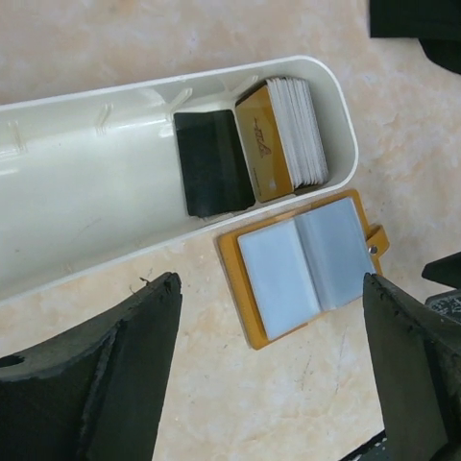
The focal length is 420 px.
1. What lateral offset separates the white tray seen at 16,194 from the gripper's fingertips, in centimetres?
left 17.8 cm
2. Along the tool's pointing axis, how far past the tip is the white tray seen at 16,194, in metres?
0.123 m
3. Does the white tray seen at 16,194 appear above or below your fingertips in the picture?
above
